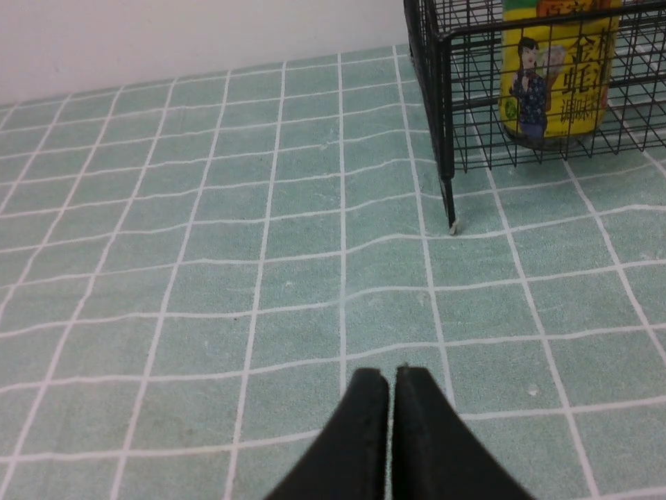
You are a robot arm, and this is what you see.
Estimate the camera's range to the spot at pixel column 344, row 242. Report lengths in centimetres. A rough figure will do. It's 34 centimetres away.
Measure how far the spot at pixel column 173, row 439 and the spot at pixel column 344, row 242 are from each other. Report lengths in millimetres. Around 135 millimetres, point to point.
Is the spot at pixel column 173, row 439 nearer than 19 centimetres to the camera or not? no
